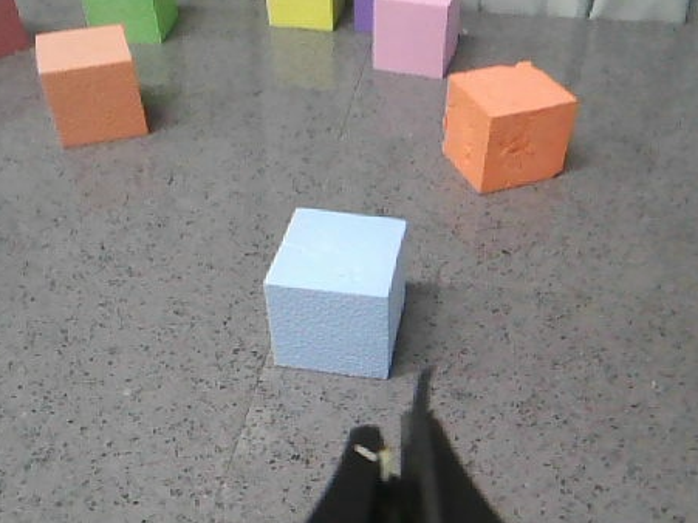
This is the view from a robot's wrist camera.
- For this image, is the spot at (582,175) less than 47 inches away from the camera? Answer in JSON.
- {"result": true}
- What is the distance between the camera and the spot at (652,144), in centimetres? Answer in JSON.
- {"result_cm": 54.7}
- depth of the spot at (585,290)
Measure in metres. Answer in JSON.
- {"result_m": 0.432}
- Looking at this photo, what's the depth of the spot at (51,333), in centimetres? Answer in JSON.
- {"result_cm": 41.4}
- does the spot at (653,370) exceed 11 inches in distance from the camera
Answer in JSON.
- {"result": true}
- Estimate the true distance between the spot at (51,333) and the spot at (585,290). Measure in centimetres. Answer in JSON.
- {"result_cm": 29.5}
